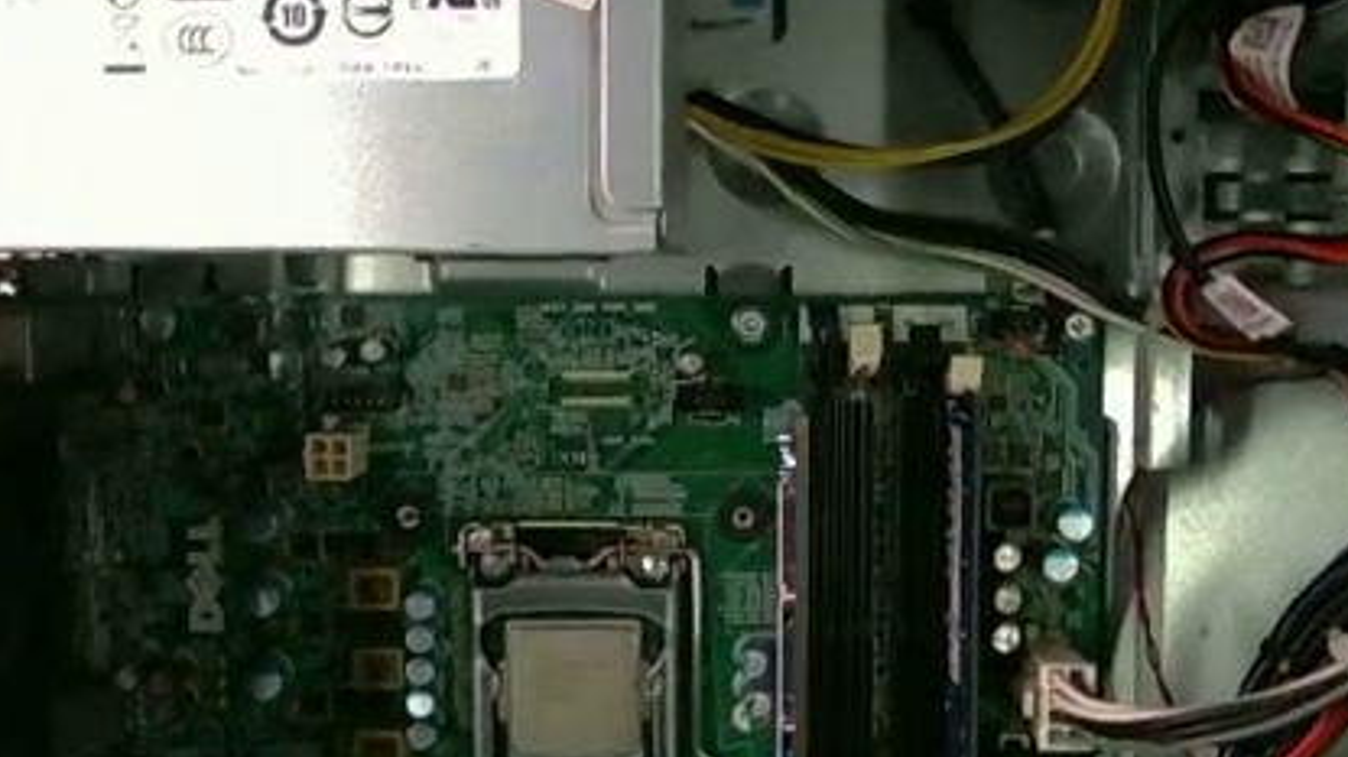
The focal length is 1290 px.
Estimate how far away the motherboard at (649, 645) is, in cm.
29.1
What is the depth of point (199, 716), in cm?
29.0
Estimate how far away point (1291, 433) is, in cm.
30.2
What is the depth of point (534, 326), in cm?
28.5
